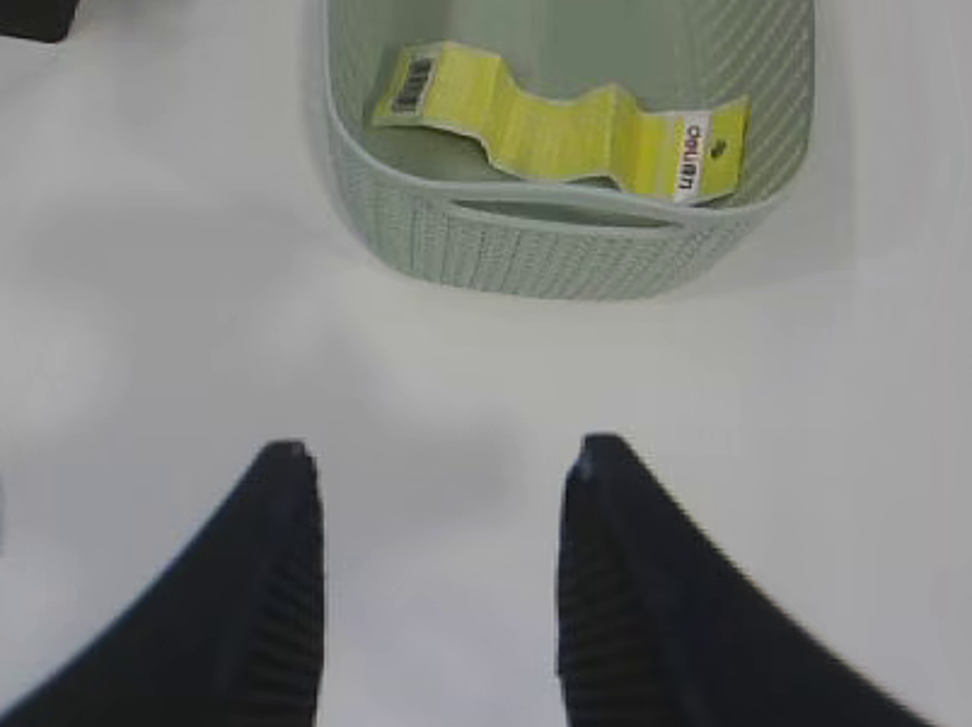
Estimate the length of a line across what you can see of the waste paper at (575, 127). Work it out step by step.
Real span: about 13.4 cm
Edge pixels: (383, 91), (744, 159)
Apparent span = sqrt((744 - 383)^2 + (159 - 91)^2) = 367 px
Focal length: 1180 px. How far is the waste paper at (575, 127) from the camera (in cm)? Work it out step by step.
Depth = focal length * real span / apparent span = 1180 * 13.4 / 367 = 43.1 cm
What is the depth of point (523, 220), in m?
0.347
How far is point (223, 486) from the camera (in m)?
0.379
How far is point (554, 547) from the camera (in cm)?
37.7
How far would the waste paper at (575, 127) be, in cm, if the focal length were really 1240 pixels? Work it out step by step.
Depth = focal length * real span / apparent span = 1240 * 13.4 / 367 = 45.3 cm
